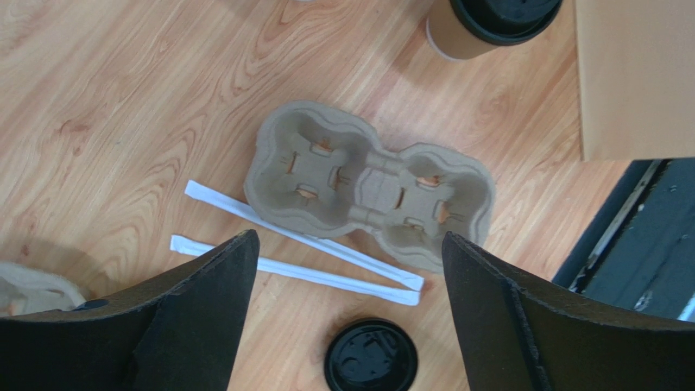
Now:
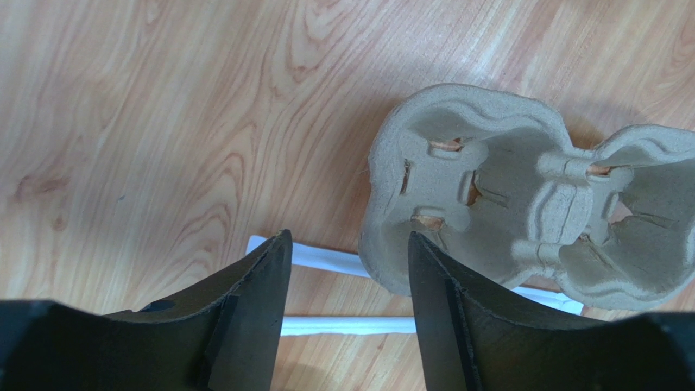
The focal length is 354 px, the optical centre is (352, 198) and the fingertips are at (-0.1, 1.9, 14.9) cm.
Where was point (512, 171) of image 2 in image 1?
[355, 164]
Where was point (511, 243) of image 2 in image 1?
[349, 208]
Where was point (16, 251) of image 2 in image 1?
[47, 162]
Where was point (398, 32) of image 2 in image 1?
[298, 78]
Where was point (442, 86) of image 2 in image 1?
[303, 100]
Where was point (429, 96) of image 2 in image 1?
[294, 104]
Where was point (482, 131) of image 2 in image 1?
[329, 131]
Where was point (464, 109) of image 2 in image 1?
[315, 115]
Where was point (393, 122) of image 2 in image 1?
[272, 114]
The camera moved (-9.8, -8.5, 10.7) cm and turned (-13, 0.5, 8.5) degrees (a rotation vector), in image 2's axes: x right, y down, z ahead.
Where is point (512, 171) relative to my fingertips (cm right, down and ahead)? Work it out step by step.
In image 1: (355, 164)
Lens distortion: small
With the camera's turn undone = (355, 164) rotated by (13, -0.5, -8.5) degrees = (341, 80)
Disparity in x = 341 - 512 = -171 px
Pixels from centre = 341 - 352 = -11 px
Depth = (focal length × move right - pixels from centre × move ahead) / disparity = (354 × (-9.8) - (-11) × 10.7) / (-171) = (-3469.2 - (-117.7)) / (-171) = -3351.5 / (-171) = 19.6 cm
Right of the camera = (x - centre x) × depth / focal length = (512 - 352) × 19.6 / 354 = 8.9 cm
Down from the camera = (y - centre y) × depth / focal length = (171 - 198) × 19.6 / 354 = -1.5 cm
Offset = (right, down, depth) - fingertips = (8.9, -1.5, 19.6) - (-0.1, 1.9, 14.9) = (9.0, -3.4, 4.7) cm
Between the fingers? no
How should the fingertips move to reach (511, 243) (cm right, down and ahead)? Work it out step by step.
In image 1: (349, 208)
Lens distortion: small
With the camera's turn undone = (349, 208) rotated by (13, -0.5, -8.5) degrees = (341, 128)
Disparity in x = 341 - 511 = -170 px
Pixels from centre = 341 - 352 = -11 px
Depth = (focal length × move right - pixels from centre × move ahead) / disparity = (354 × (-9.8) - (-11) × 10.7) / (-170) = (-3469.2 - (-117.7)) / (-170) = -3351.5 / (-170) = 19.7 cm
Right of the camera = (x - centre x) × depth / focal length = (511 - 352) × 19.7 / 354 = 8.8 cm
Down from the camera = (y - centre y) × depth / focal length = (243 - 198) × 19.7 / 354 = 2.5 cm
Offset = (right, down, depth) - fingertips = (8.8, 2.5, 19.7) - (-0.1, 1.9, 14.9) = (8.9, 0.6, 4.8) cm
Between the fingers? no
